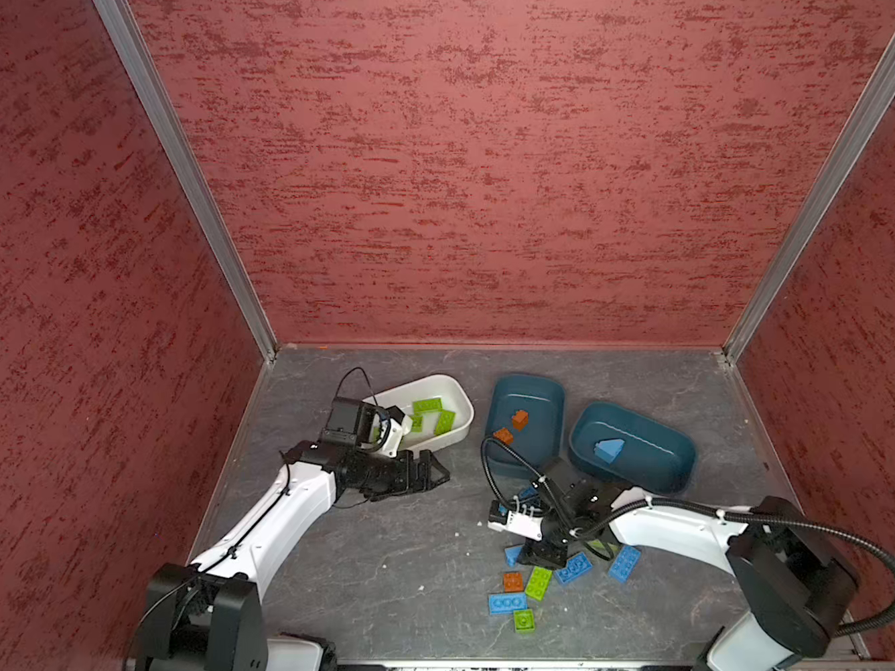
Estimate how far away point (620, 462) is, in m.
1.03
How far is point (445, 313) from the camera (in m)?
1.20
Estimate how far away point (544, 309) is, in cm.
119.3
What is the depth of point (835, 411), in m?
0.93
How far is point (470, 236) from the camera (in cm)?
102.6
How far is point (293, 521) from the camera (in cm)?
52.8
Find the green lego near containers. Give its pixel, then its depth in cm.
(425, 406), 112.4 cm
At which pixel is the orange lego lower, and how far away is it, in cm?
(513, 582), 85.0 cm
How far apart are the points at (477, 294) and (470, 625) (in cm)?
71.0
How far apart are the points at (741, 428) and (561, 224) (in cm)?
61.3
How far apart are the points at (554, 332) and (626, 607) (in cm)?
67.0
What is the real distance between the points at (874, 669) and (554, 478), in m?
0.63
